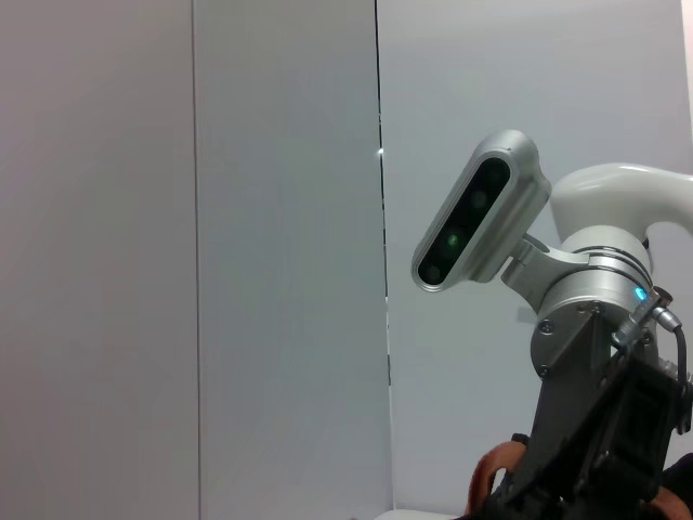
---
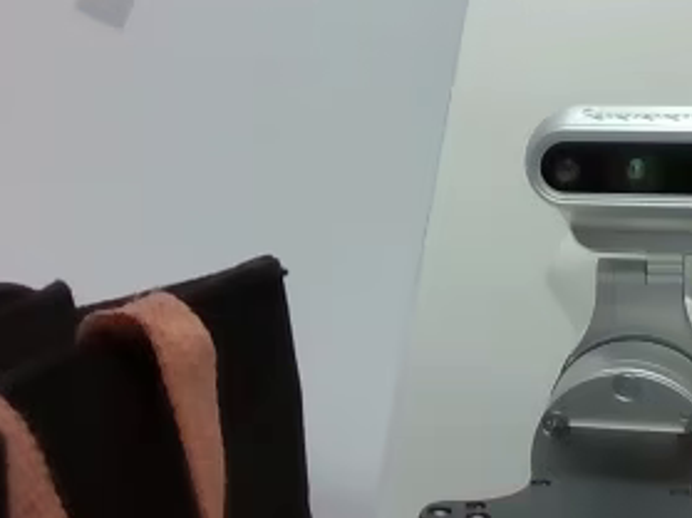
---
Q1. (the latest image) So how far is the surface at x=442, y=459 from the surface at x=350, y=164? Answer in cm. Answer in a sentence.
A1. Measured in 3D, the distance from the surface at x=442, y=459 to the surface at x=350, y=164 is 108.6 centimetres.

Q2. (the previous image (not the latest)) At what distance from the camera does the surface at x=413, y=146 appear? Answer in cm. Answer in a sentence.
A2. Looking through the camera, the surface at x=413, y=146 is about 95.4 centimetres away.

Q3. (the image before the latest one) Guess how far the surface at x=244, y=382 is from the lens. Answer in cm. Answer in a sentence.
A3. The surface at x=244, y=382 sits 67.1 centimetres from the camera.

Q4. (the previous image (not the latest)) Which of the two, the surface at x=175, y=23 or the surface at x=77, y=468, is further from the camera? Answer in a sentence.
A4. Checking the surface at x=175, y=23 against the surface at x=77, y=468, the farther from the camera turns out to be the surface at x=175, y=23.

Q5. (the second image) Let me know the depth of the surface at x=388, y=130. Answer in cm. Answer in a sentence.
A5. The surface at x=388, y=130 has a depth from the camera of 85.0 centimetres.

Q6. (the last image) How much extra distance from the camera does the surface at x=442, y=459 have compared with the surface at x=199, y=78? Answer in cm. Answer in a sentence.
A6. The depth of the surface at x=442, y=459 exceeds that of the surface at x=199, y=78 by 103.7 centimetres.

